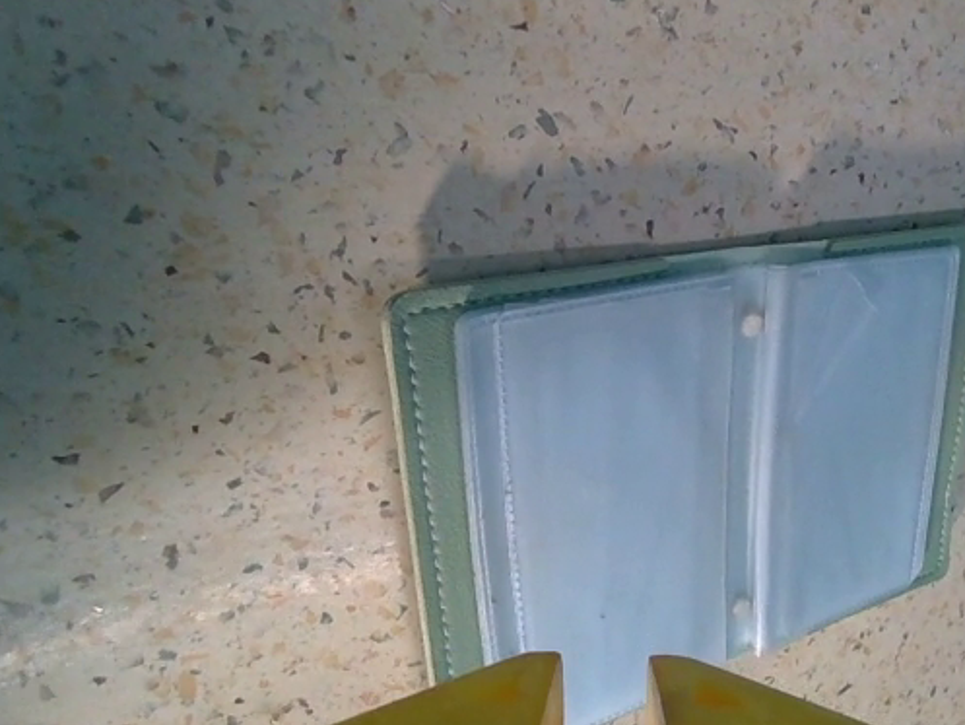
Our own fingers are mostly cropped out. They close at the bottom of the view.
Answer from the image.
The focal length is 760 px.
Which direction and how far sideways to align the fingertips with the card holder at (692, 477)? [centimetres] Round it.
2 right
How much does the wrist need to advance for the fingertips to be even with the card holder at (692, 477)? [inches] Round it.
3
